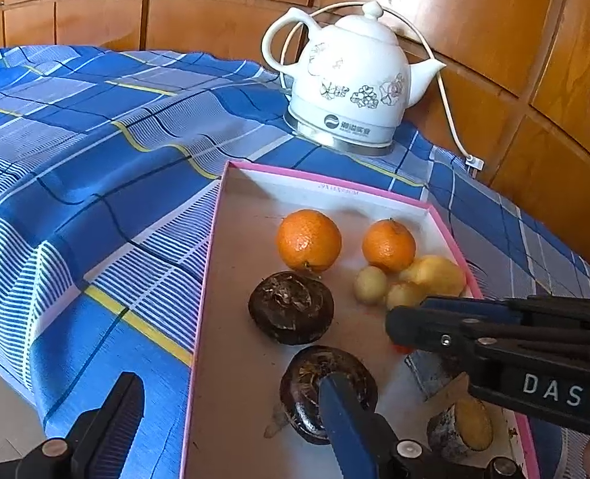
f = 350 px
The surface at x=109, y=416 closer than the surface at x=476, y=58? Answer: Yes
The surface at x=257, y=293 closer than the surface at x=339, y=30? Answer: Yes
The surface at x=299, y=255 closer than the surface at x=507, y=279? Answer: Yes
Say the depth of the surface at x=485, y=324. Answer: About 11.6 centimeters
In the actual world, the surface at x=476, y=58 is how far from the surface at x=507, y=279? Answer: About 37.0 centimeters
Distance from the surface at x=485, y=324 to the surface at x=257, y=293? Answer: About 11.7 centimeters
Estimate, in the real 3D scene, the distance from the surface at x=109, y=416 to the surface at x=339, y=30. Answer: About 44.2 centimeters
